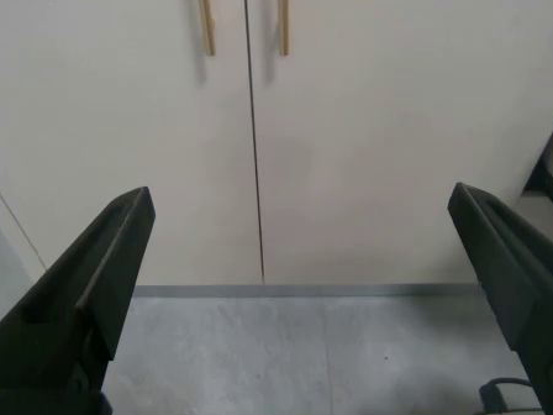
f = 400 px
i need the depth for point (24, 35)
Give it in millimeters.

456 mm

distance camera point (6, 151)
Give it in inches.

22.0 in

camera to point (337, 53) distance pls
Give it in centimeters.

47.5 cm

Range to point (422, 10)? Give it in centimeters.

44.4 cm

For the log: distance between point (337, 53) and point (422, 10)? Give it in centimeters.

10.0 cm

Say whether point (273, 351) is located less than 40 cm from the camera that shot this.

No

